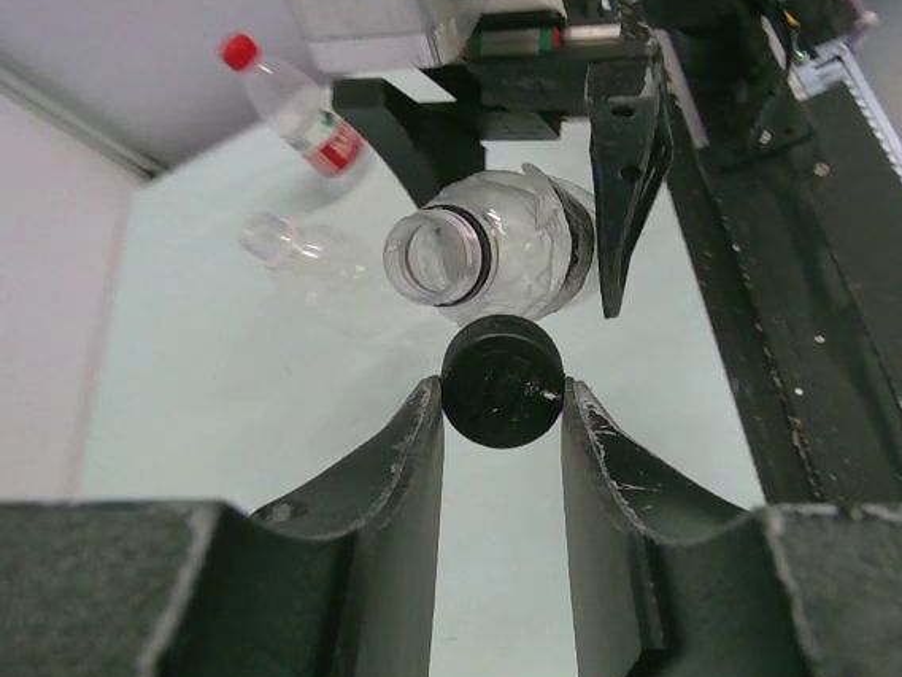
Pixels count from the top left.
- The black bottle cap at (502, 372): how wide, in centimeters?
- 2.9 cm
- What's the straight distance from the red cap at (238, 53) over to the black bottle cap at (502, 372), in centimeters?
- 53.2 cm
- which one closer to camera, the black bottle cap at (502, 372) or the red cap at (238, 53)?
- the black bottle cap
